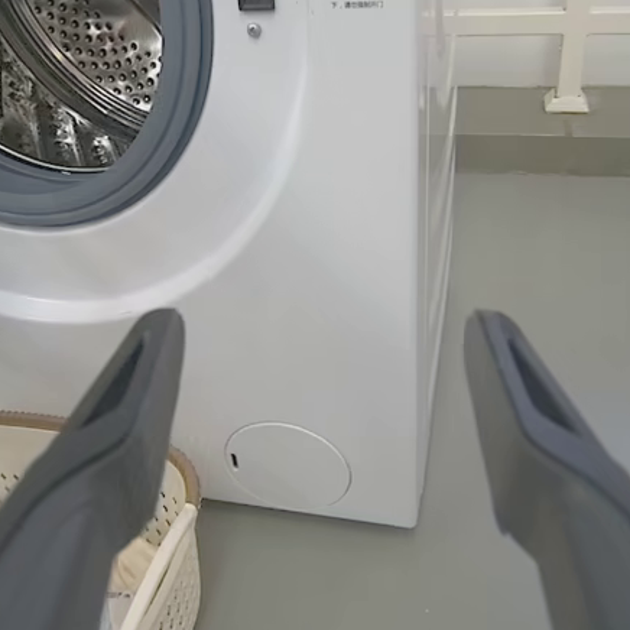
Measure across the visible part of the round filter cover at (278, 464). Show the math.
Physical span ≈ 10.0 cm
Endpoints: (228, 457), (349, 476)
Span in the image = √((349 - 228)² + (476 - 457)²) = 122 px
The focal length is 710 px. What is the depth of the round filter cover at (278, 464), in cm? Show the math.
Distance = focal length · physical span / span in the image = 710 · 10.0 / 122 = 58.2 cm
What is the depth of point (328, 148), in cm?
41.4
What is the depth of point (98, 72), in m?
0.755
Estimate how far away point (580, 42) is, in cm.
112.1
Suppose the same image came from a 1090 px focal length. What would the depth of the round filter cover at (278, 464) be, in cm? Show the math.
Distance = focal length · physical span / span in the image = 1090 · 10.0 / 122 = 89.3 cm
